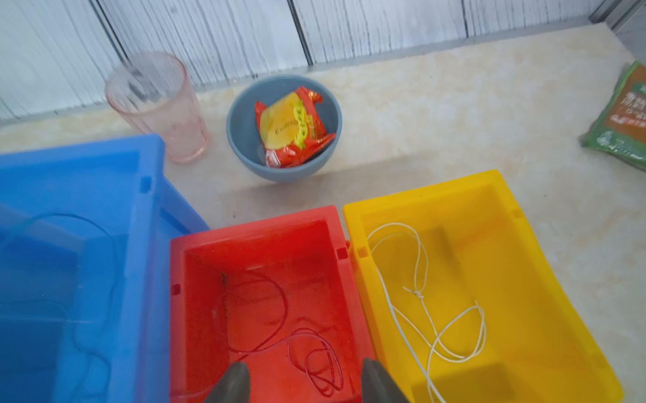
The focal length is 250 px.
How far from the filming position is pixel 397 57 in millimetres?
366

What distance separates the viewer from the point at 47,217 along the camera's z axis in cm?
17.8

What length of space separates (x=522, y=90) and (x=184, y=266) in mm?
419

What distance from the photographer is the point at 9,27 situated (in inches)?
9.67

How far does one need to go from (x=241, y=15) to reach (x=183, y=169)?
0.17 m

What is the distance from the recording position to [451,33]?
0.37 metres

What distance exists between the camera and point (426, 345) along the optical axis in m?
0.21

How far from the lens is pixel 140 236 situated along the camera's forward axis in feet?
0.42

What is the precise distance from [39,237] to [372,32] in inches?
15.65

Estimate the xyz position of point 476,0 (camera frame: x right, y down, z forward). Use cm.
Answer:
(18.6, -22.8, 34.4)

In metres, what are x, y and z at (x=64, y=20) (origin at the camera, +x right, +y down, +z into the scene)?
(-0.263, -0.171, 0.254)

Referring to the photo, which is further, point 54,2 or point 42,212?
point 54,2

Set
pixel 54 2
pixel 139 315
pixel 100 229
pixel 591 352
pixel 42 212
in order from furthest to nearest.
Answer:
pixel 54 2 → pixel 100 229 → pixel 42 212 → pixel 591 352 → pixel 139 315

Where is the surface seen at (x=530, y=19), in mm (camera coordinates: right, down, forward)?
(277, -227, 382)

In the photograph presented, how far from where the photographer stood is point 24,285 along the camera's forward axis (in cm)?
17.3

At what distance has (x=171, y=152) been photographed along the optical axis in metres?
0.26

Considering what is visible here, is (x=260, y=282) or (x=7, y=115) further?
(x=7, y=115)

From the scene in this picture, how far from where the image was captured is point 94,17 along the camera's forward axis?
258 millimetres

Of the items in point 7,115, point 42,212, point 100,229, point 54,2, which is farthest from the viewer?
point 7,115

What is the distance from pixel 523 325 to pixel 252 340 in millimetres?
207

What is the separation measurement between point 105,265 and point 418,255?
0.976ft

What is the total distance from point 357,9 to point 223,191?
256 mm

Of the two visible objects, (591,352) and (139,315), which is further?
(591,352)
